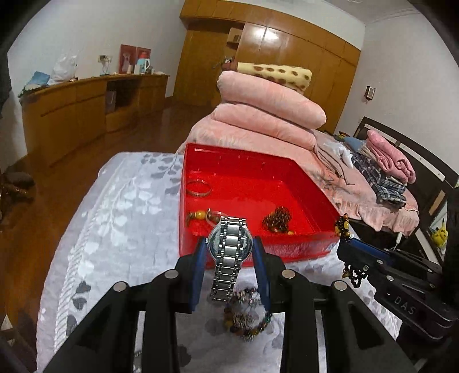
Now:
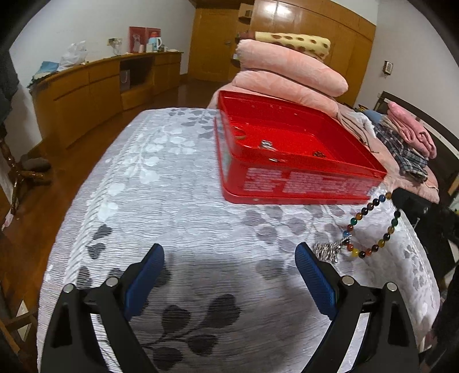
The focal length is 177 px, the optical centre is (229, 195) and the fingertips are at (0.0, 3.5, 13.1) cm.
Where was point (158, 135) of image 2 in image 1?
[129, 189]
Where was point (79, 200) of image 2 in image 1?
[62, 252]
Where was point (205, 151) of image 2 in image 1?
[169, 210]
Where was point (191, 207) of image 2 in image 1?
[153, 271]
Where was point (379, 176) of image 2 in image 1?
[335, 236]
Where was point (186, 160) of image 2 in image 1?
[151, 220]
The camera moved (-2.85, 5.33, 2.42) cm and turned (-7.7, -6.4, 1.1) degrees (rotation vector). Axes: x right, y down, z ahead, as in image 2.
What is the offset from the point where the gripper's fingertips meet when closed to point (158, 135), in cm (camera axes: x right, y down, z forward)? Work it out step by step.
Same point in image 1: (129, 189)
Lens distortion: too large to triangulate
Depth by eye ~ 26.4 cm
Right of the camera ~ -11.7 cm
Down from the camera ~ -9.9 cm
From the fingertips = (right, down, depth) - fingertips = (-11.7, -9.9, 26.4) - (0.0, 3.5, 13.1) = (-11.7, -13.4, 13.3) cm
Is that point where the fingertips would close? no
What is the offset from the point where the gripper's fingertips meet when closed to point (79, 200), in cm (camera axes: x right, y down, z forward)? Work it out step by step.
Same point in image 1: (62, 252)
Lens distortion: too large to triangulate
Depth by eye ~ 14.9 cm
Right of the camera ~ -17.3 cm
Down from the camera ~ 0.5 cm
From the fingertips = (right, down, depth) - fingertips = (-17.3, 0.5, 14.9) - (0.0, 3.5, 13.1) = (-17.3, -3.0, 1.8) cm
Is that point where the fingertips would close? no
